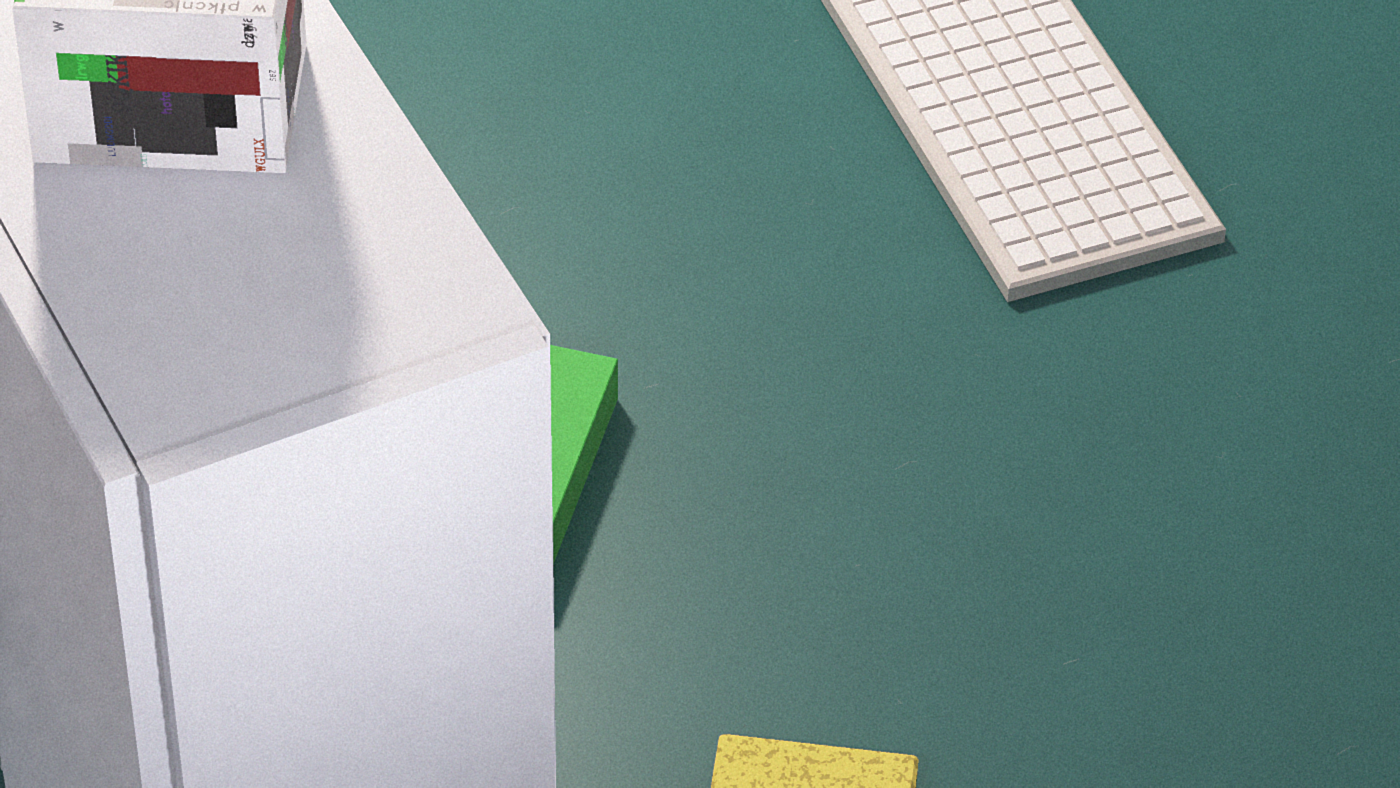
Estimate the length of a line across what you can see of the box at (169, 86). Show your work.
Real size ~ 10.6 cm
Edges: (23, 86), (299, 86)
Size in the image = 299 - 23 = 276 px
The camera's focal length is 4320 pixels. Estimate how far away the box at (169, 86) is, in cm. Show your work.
Depth = focal length * real size / size in the image = 4320 * 10.6 / 276 = 165.9 cm
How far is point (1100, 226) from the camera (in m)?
2.35
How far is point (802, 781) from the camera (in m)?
2.06
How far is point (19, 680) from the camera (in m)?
1.87
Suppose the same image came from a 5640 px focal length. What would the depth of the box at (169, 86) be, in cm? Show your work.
Depth = focal length * real size / size in the image = 5640 * 10.6 / 276 = 216.6 cm
